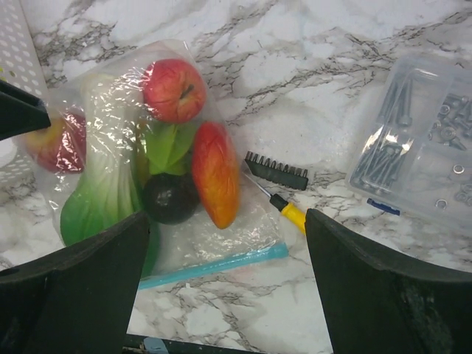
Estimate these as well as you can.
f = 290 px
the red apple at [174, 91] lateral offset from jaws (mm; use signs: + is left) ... 55
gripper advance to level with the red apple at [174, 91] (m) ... 0.17
